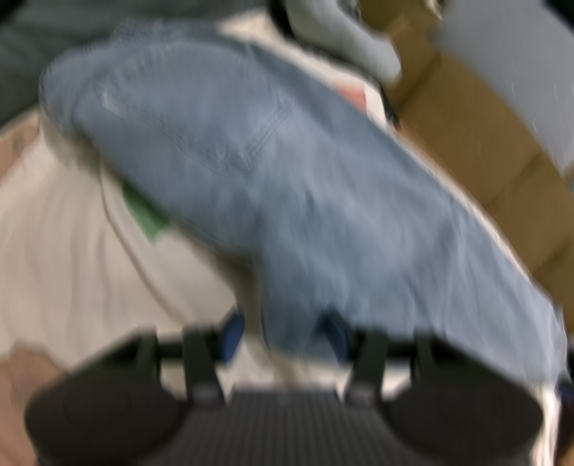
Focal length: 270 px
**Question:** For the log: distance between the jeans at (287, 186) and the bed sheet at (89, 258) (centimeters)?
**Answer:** approximately 15.3 cm

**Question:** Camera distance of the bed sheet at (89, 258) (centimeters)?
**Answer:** approximately 13.9 cm

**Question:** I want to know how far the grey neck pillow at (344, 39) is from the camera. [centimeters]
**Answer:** approximately 30.2 cm

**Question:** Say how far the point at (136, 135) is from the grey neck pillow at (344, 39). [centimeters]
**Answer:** approximately 32.3 cm

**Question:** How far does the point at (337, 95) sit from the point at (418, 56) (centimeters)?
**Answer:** approximately 31.3 cm

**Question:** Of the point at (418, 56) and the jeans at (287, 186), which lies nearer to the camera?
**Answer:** the jeans at (287, 186)

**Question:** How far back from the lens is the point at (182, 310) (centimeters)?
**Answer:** approximately 14.7 cm

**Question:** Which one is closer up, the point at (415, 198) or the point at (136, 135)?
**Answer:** the point at (136, 135)

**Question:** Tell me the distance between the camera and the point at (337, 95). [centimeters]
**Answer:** approximately 27.8 cm

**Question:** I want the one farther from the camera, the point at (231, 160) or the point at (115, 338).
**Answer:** the point at (231, 160)

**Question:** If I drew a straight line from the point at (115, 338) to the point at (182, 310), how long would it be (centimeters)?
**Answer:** approximately 4.6 cm

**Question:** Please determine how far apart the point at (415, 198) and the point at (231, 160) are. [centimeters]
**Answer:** approximately 21.0 cm

